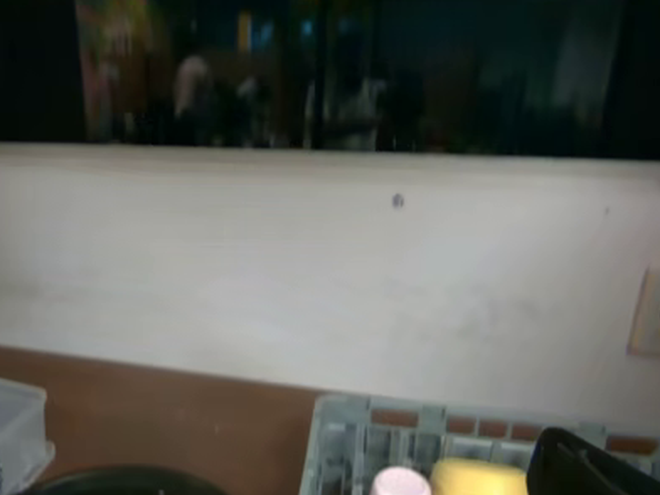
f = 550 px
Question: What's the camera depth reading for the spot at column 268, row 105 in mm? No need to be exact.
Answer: 827mm

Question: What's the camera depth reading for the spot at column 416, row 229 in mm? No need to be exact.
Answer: 835mm

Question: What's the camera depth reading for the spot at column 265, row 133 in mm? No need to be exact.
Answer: 839mm

